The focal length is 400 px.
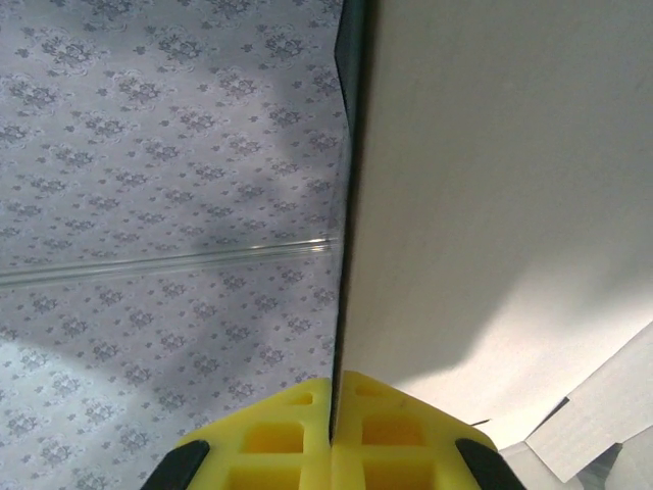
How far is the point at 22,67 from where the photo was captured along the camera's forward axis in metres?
0.480

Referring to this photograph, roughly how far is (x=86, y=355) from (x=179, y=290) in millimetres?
215

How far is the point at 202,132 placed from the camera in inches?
24.06

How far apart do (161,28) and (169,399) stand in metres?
0.633

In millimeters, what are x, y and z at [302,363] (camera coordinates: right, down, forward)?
(-52, 241, 811)

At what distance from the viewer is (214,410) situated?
0.754 meters

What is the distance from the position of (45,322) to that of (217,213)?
42.6cm

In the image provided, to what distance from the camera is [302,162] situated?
710 millimetres

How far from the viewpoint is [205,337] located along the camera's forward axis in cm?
82.5

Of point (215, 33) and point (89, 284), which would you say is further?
point (89, 284)

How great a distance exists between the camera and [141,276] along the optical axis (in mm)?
881

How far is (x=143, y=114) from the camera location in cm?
56.6

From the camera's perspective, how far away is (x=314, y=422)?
7.1 cm

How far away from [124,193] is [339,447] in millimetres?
743

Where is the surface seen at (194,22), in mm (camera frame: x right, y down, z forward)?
(-158, -264, 468)

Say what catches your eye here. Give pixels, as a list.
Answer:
- paper box (490, 153)

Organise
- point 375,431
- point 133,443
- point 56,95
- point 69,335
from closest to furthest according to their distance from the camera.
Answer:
point 375,431
point 56,95
point 133,443
point 69,335

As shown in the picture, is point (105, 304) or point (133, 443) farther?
point (105, 304)
